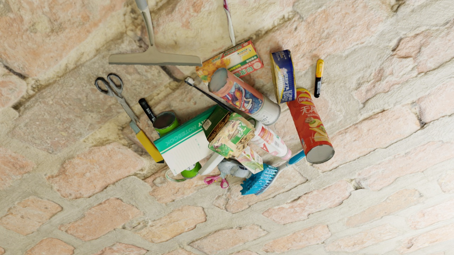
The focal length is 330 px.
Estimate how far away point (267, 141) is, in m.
0.957
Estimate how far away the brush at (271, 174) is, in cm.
109.6
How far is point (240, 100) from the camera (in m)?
0.807
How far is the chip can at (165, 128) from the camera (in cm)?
98.5
